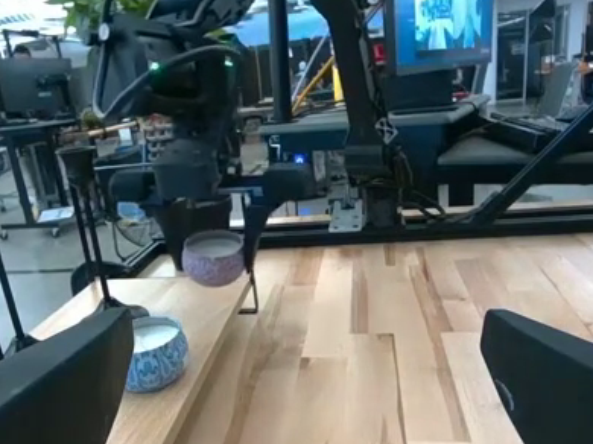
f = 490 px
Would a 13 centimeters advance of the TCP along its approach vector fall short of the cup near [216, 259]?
yes

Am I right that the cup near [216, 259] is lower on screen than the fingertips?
No.

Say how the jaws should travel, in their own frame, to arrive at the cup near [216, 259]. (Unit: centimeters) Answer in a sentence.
Move 5.6 centimeters left, 11.3 centimeters down and 32.3 centimeters forward.

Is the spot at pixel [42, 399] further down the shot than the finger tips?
Yes.

